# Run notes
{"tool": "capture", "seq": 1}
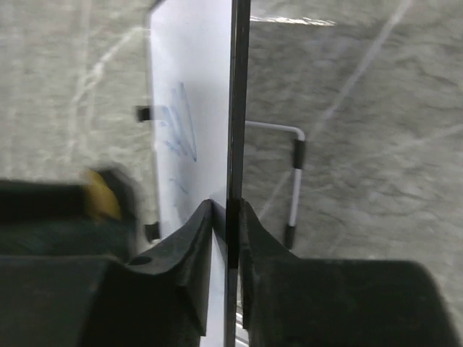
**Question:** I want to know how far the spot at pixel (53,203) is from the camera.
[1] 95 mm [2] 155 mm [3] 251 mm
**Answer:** 2

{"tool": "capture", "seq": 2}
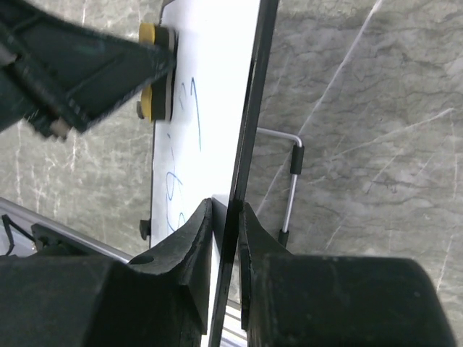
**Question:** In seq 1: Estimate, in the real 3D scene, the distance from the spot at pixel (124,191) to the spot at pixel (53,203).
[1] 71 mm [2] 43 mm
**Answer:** 2

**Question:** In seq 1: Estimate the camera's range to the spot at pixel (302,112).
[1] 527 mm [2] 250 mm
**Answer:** 2

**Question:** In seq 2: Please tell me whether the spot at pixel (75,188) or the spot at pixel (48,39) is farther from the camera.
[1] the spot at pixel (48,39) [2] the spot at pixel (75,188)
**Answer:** 2

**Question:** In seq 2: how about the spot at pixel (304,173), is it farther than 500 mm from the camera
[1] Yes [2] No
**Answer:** 2

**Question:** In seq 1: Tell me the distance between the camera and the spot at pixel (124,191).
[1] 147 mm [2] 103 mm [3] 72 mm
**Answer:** 1

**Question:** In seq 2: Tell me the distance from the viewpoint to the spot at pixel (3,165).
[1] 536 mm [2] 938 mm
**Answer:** 1

